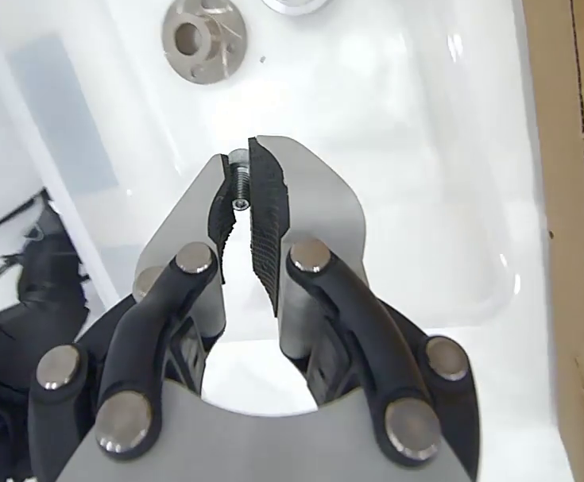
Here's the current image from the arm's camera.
Comparing the spot at pixel <398, 67> and the spot at pixel <20, 410>, the smaller distance from the camera belongs to the spot at pixel <398, 67>.
Relative to the small bolt at <239, 183>, the spot at pixel <198, 109> is further back by 11.9 centimetres.
Looking at the spot at pixel <175, 138> and the spot at pixel <19, 172>, the camera sits closer to the spot at pixel <175, 138>.
Measured from the camera, the spot at pixel <220, 18> is 19.8 centimetres away.
